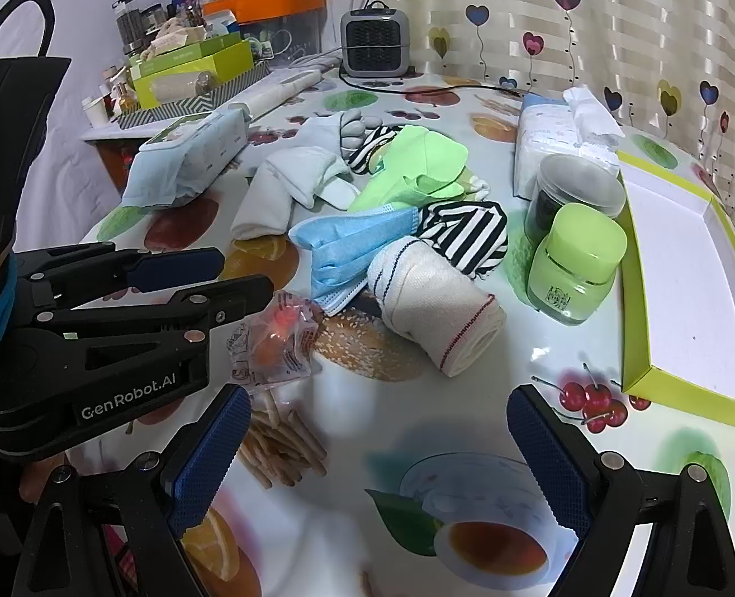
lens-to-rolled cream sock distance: 6.5 in.
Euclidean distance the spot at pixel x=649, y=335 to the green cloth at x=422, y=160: 7.9 in.
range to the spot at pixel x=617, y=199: 7.2 in.
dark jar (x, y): x=573, y=194
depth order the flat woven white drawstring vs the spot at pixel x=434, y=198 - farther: Not in view.
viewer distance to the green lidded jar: 6.4 in.
